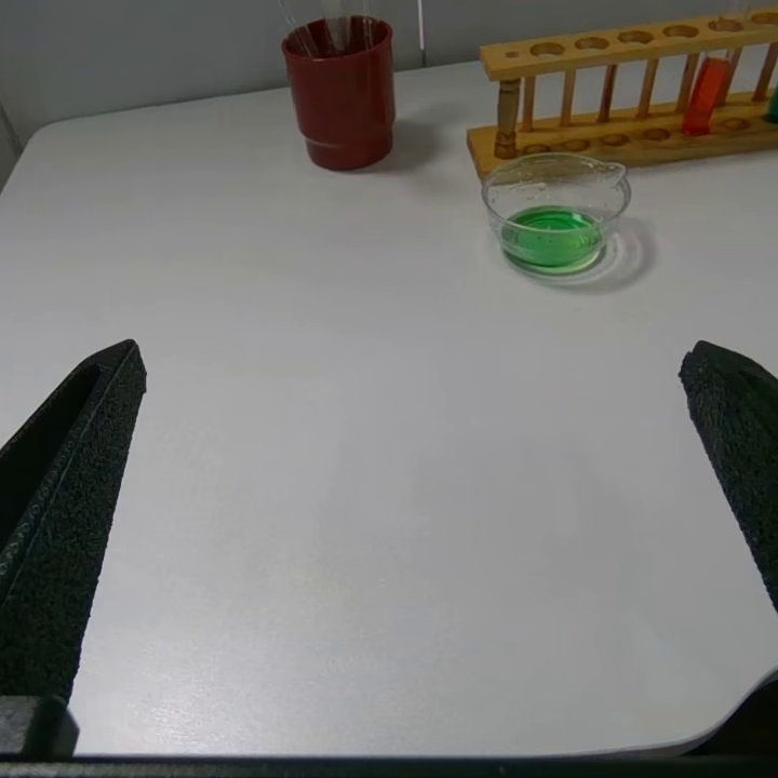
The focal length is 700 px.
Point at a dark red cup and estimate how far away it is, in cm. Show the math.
Position in the image: (341, 84)
Edges: (292, 98), (392, 89)
Apparent size = √((392 − 292)² + (98 − 89)²) = 100 px
True size ≈ 7.4 cm
Distance = focal length × true size ÷ apparent size = 700 × 7.4 ÷ 100 = 51.8 cm
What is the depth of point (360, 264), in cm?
46.0
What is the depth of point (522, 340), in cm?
39.4
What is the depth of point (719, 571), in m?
0.285
